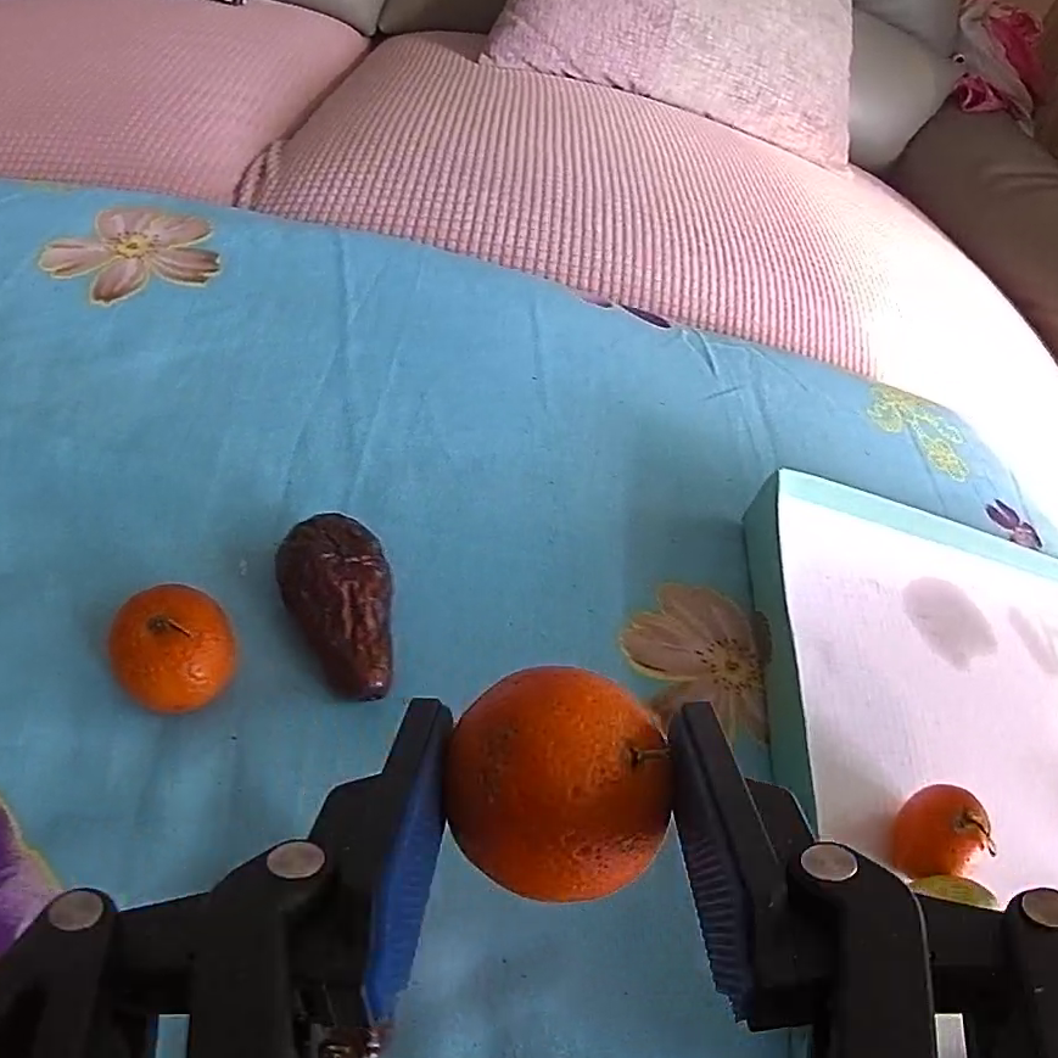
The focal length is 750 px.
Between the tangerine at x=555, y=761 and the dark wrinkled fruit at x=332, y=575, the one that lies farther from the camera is the dark wrinkled fruit.
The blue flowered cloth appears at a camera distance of 0.274 meters.
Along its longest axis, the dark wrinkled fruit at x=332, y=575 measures 0.051 meters.
